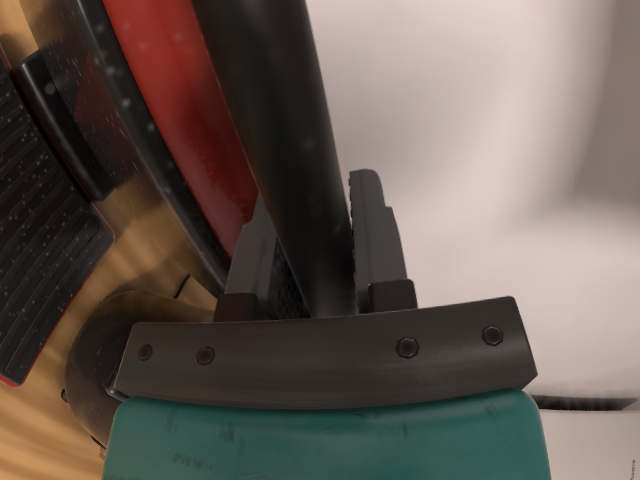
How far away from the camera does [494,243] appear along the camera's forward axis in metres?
0.427

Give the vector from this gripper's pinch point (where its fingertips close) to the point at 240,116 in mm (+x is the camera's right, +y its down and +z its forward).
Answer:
(-18, -13, -70)

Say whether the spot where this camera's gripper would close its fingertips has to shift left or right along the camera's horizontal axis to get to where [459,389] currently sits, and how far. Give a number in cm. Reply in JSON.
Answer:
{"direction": "right", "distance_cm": 2.3}

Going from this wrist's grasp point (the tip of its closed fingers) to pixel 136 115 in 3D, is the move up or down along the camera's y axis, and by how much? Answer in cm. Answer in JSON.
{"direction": "up", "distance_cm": 3.3}

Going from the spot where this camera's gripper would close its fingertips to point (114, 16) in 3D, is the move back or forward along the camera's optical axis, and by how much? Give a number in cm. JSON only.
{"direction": "back", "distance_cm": 5.8}

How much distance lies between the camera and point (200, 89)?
0.102 metres

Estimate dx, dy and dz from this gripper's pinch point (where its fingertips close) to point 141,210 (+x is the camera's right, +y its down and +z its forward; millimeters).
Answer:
(-138, -11, 92)

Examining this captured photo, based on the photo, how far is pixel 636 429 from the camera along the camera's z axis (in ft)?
1.741

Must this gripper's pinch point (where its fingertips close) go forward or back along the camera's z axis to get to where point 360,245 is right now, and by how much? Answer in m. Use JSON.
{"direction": "back", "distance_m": 0.041}

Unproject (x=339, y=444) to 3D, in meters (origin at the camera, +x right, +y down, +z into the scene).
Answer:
(0.003, 0.035, 0.049)

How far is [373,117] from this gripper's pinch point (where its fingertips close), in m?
0.262

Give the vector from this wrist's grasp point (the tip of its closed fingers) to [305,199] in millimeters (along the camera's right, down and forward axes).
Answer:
(-6, 2, -57)

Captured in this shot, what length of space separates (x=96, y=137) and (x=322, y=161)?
187 mm

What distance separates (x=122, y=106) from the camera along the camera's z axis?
3.66 inches

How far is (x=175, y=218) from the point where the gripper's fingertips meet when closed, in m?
0.069

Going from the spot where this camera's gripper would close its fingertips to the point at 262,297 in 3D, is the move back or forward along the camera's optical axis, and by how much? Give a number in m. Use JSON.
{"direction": "back", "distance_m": 0.047}

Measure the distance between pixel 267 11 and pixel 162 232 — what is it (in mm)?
197

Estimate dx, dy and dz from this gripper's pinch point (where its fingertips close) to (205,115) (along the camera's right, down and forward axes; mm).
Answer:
(-44, -34, -22)

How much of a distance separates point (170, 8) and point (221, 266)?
0.119m

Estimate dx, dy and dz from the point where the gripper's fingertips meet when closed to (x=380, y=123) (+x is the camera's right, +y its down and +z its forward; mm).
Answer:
(67, -122, 224)
